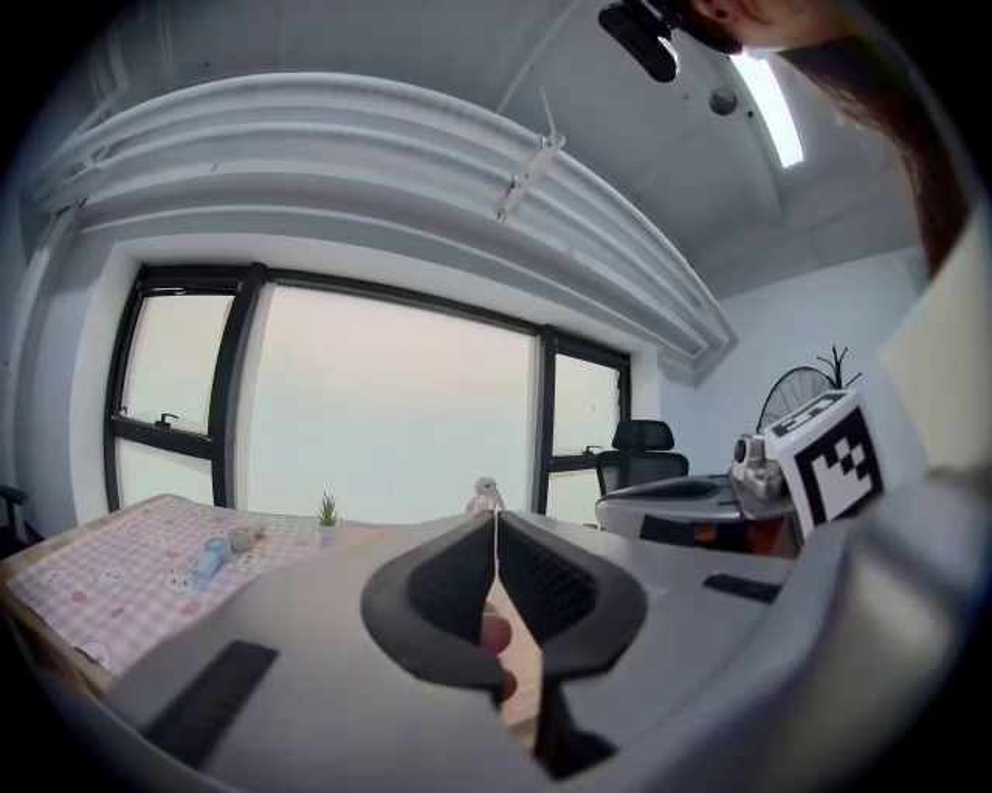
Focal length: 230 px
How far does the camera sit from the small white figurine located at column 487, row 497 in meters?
Approximately 0.807 m
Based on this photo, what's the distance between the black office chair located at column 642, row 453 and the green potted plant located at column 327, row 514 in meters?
Approximately 1.456 m
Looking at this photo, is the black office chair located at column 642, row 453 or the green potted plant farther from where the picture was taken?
The black office chair
